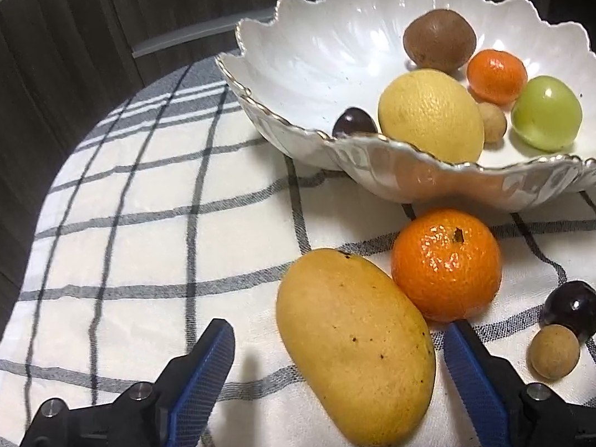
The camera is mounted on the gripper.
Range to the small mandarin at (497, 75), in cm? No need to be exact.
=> about 20 centimetres
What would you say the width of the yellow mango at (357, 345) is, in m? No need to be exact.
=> about 0.05 metres
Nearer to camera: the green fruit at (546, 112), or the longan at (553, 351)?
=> the longan
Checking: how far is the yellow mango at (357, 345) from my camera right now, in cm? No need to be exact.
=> about 11 centimetres
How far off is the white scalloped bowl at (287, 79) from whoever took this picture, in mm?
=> about 227 millimetres
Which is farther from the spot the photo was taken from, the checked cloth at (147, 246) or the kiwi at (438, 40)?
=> the kiwi
